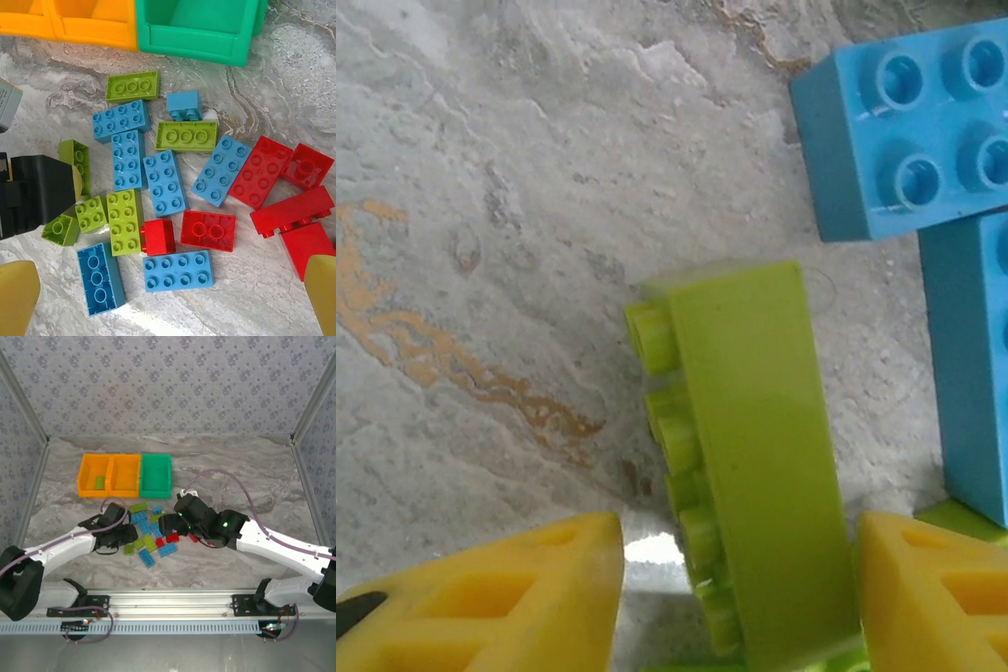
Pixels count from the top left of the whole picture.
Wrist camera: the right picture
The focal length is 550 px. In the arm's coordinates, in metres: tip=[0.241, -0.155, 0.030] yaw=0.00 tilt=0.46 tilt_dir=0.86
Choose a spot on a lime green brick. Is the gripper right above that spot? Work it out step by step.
Lime green brick: pixel (743, 462)
Where the gripper would land: (738, 543)
Gap right in the picture ≈ -0.003 m
Gap up in the picture ≈ 0.018 m
Picture right, in the arm's axes = (cos(yaw), sin(yaw)) = (cos(0.00), sin(0.00)) = (1.000, 0.000)
Picture up, in the arm's axes = (-sin(yaw), cos(yaw)) = (0.000, 1.000)
Move = gap right · picture right + gap up · picture up = -0.003 · (1.000, 0.000) + 0.018 · (0.000, 1.000) = (-0.003, 0.018) m
New position = tip + move = (0.241, -0.155) + (-0.003, 0.018) = (0.238, -0.137) m
Distance to move = √((-0.003)² + 0.018²) = 0.018 m
Lined up (within 0.02 m)? 0.018 < 0.02, so yes
